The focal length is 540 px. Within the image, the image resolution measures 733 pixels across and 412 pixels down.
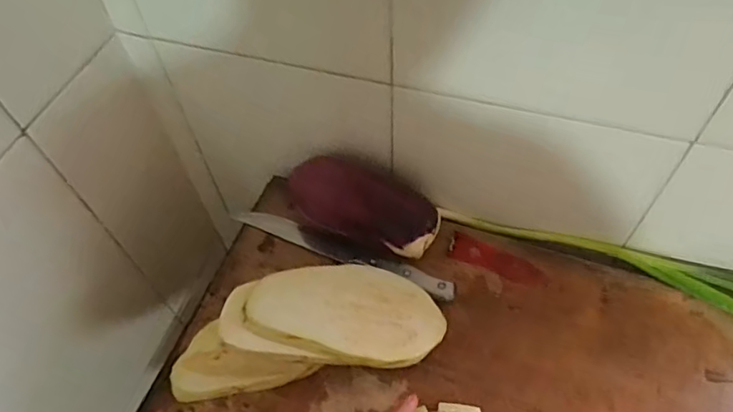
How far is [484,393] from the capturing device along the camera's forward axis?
48.2cm

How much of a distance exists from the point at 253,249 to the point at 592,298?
1.118 ft

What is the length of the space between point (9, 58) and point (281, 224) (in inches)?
11.45

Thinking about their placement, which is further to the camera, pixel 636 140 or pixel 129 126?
pixel 129 126

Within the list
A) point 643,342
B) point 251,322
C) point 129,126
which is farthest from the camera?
point 129,126

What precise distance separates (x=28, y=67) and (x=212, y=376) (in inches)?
12.23

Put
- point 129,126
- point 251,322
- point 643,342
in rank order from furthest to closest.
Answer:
point 129,126 → point 643,342 → point 251,322

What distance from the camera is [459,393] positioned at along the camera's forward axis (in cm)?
48.2

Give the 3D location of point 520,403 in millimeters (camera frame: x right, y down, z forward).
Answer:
(136, 174, 478)

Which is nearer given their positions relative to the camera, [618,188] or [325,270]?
[325,270]

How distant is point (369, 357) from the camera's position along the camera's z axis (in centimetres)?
46.0

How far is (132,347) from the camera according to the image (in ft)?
2.25

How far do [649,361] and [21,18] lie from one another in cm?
61.7

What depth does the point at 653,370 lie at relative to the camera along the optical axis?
0.49 m

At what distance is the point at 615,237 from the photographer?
0.56 metres

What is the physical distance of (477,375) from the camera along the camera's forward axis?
0.49 metres

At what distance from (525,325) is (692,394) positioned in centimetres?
15.1

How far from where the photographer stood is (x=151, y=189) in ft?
2.36

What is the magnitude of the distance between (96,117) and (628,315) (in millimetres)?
569

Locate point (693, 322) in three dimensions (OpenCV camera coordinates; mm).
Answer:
(306, 109, 506)

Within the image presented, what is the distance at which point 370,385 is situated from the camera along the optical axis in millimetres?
488

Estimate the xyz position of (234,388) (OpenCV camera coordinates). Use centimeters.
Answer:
(-11.8, 16.3, 48.3)

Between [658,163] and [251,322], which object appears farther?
[658,163]
